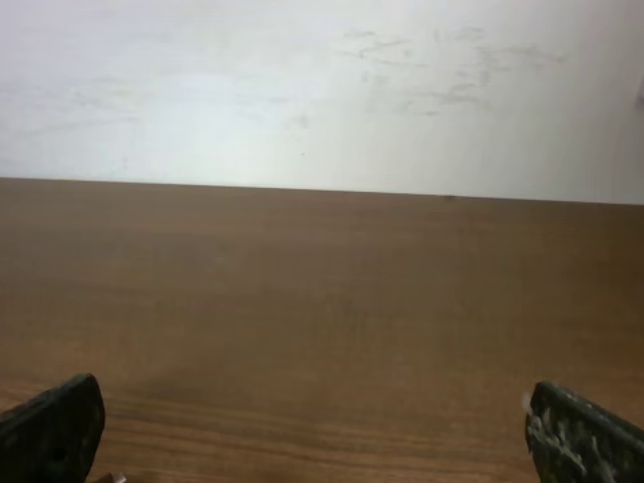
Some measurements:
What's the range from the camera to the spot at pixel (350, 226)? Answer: around 53.8 cm
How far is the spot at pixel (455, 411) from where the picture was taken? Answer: around 30.1 cm
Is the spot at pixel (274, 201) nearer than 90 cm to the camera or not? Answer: yes
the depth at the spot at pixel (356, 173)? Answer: around 61.7 cm
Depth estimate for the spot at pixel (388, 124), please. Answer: around 57.9 cm
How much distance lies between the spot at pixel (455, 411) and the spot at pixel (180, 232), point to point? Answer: around 36.3 cm
